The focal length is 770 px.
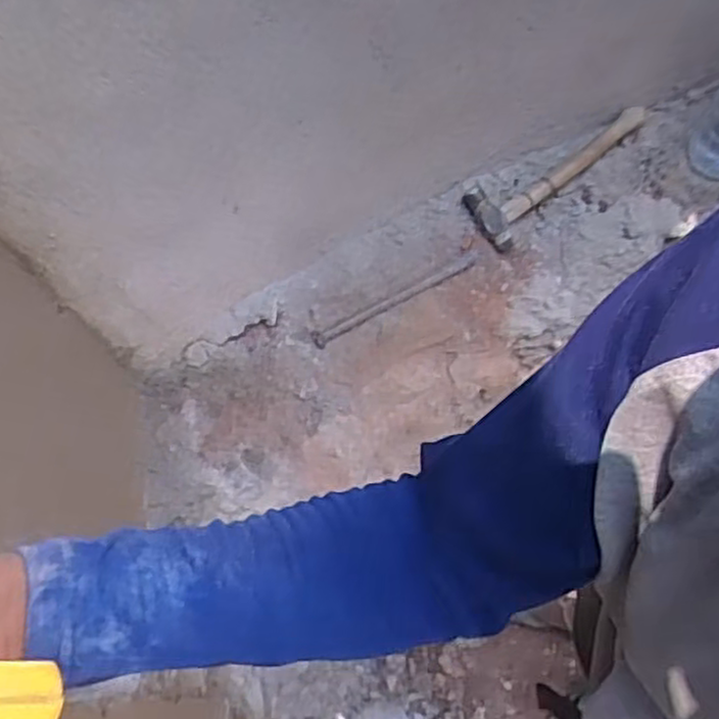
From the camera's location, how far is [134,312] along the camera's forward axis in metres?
0.893

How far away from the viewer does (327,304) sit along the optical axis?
104.2cm

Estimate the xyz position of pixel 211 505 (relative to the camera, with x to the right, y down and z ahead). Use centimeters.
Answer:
(-19.5, 19.3, 101.7)

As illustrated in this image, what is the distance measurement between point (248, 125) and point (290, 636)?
55.5 cm

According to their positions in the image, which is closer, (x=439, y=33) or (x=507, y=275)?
(x=439, y=33)

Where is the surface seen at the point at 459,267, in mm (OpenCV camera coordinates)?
(134, -125, 1038)

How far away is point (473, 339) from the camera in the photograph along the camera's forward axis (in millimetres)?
1067

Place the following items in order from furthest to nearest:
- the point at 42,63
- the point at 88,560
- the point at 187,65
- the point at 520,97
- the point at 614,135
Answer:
the point at 614,135 → the point at 520,97 → the point at 187,65 → the point at 42,63 → the point at 88,560

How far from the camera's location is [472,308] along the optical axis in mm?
1056

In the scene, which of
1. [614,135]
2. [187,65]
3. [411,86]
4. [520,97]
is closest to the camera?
[187,65]

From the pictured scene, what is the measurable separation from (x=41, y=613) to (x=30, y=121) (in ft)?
1.428

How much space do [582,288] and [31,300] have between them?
711 millimetres

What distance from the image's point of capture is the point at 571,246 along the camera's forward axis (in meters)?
1.072

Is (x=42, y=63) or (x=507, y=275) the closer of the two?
(x=42, y=63)

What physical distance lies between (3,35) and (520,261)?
705 millimetres

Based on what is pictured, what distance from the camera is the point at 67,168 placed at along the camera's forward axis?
668 mm

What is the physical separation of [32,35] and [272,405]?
22.56 inches

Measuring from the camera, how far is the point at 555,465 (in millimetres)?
327

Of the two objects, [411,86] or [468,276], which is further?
[468,276]

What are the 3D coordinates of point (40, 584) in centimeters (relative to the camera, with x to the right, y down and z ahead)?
(-12.8, 9.0, 30.9)

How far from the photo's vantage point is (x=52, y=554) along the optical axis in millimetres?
316

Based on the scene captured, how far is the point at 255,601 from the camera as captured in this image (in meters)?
0.361

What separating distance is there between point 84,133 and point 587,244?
69.6 cm
